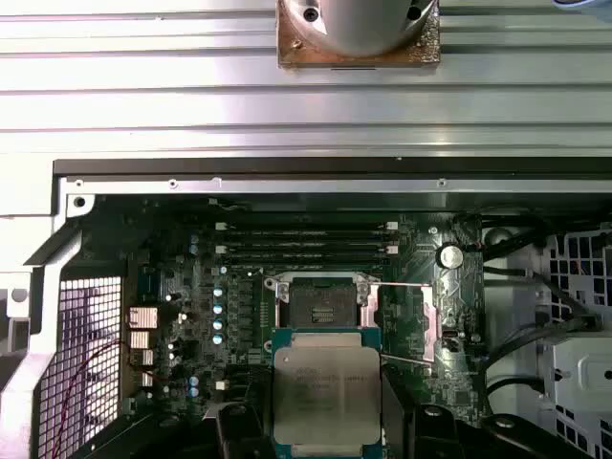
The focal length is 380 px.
**What's the distance to the point at x=550, y=141 from the camera position (centimeters)?**
36.0 cm

**Distance of the point at x=469, y=217 relative to the point at x=430, y=109 (centimeters)?**
11.3 cm

**What distance separates the point at x=159, y=233 from the camera (centimeters)?**
34.5 cm

